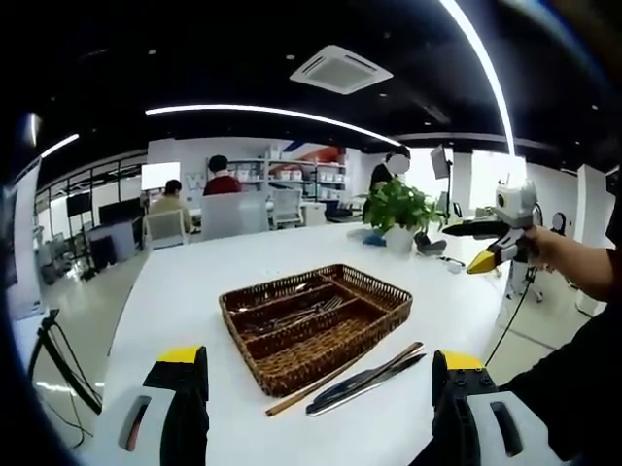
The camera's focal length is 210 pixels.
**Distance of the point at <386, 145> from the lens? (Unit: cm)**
It's roughly 520.4cm from the lens.

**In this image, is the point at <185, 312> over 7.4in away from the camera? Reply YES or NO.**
YES

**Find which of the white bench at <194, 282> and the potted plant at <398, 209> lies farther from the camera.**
The potted plant is further.

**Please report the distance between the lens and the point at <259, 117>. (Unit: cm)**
Looks like 370.6cm.

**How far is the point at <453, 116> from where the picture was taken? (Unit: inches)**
It's 101.1in away.

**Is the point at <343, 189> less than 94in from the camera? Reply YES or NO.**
NO

